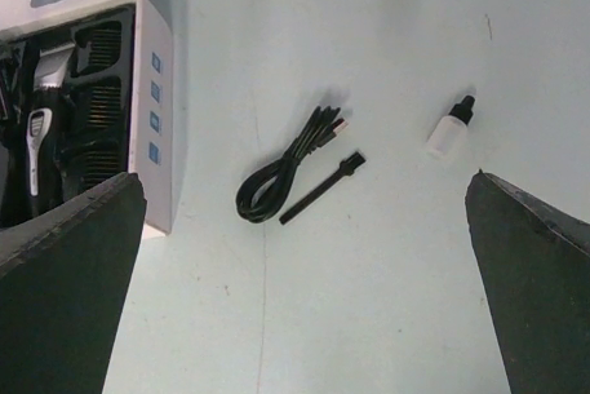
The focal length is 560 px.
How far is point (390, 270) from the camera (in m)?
0.387
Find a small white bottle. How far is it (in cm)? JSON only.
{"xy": [449, 129], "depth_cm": 40.7}
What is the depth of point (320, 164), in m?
0.436
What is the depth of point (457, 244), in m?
0.382
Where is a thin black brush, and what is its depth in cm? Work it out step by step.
Position in the image: (322, 185)
Edges: (283, 224), (360, 155)
Apparent size = √((360 − 283)² + (224 − 155)²) = 103 px
Physical size ≈ 7.9 cm
Distance = focal length × physical size / apparent size = 560 × 7.9 / 103 = 43.0 cm
